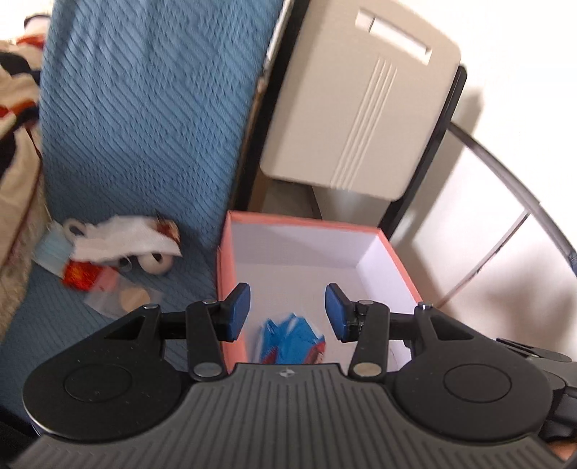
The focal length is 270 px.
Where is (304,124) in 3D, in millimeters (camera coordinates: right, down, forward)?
(21, -153, 379)

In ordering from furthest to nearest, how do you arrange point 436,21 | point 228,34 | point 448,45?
1. point 436,21
2. point 448,45
3. point 228,34

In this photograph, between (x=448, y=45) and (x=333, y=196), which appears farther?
(x=333, y=196)

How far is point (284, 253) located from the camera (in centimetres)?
50.4

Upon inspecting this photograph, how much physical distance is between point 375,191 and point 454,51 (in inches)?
12.50

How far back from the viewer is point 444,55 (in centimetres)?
33.9

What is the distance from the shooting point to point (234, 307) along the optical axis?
10.6 centimetres

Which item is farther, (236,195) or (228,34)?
(236,195)

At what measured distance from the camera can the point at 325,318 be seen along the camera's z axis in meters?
0.465

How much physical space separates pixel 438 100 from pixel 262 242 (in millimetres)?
411

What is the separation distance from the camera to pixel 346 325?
3.97 inches

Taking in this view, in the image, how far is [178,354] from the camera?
32.9 centimetres

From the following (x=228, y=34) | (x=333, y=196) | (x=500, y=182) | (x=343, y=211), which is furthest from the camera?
(x=333, y=196)

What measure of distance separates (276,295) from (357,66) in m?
0.402

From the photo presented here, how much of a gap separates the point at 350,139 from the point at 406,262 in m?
0.385

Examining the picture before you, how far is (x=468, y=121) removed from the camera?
0.497m

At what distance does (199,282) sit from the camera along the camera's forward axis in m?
0.432

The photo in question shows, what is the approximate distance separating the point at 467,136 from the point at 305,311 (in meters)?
0.527

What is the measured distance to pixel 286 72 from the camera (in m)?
0.321

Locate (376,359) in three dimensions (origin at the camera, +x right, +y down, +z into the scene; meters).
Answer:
(0.023, 0.036, 0.065)

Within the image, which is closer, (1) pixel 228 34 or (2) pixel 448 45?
(1) pixel 228 34

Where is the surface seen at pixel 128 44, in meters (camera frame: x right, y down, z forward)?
(-0.217, -0.246, 0.249)

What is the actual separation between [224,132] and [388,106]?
0.852ft
